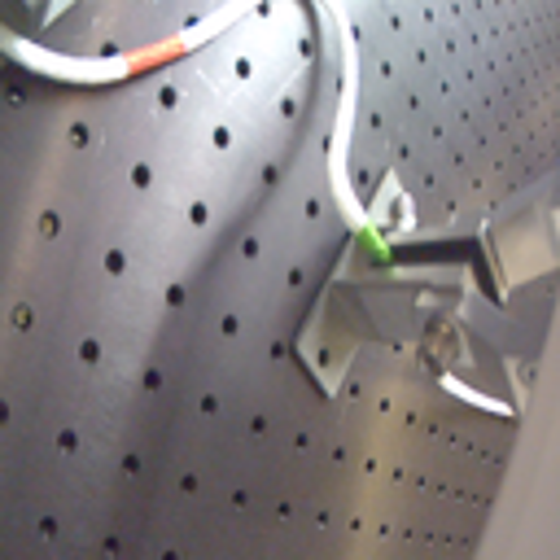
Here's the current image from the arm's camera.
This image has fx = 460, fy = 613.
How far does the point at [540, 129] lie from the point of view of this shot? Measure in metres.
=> around 0.350 m
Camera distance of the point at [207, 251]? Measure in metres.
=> around 0.170 m
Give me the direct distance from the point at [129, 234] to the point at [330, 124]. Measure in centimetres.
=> around 10.0 cm
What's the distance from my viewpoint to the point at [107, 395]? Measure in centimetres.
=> around 14.8 cm
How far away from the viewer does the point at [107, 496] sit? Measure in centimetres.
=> around 14.8 cm
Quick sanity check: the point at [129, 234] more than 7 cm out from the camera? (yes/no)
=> yes
